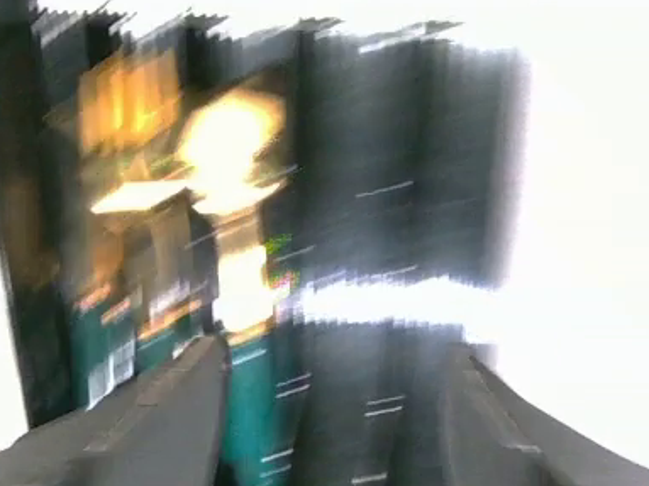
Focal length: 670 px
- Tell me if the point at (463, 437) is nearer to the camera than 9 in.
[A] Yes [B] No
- [A] Yes
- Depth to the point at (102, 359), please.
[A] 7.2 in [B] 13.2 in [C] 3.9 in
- [B] 13.2 in
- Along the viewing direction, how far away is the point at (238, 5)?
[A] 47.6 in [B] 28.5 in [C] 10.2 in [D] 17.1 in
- [C] 10.2 in
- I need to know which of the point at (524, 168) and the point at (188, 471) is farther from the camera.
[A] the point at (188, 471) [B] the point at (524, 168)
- [B] the point at (524, 168)
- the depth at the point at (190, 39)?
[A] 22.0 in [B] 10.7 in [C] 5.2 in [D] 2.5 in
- [B] 10.7 in
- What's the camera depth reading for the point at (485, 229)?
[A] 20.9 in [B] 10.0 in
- [B] 10.0 in
